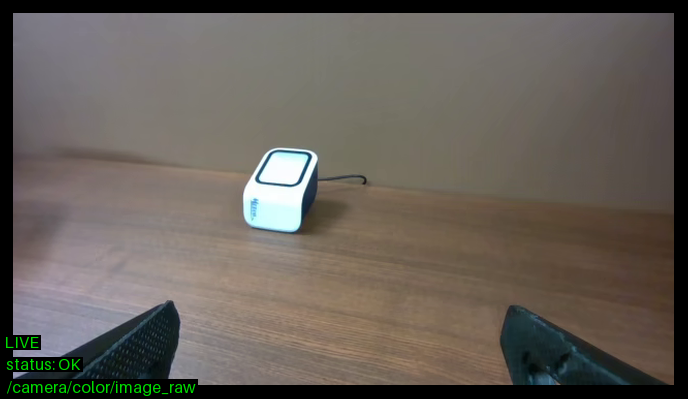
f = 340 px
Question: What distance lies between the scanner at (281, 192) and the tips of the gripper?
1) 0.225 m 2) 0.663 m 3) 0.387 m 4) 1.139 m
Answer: 3)

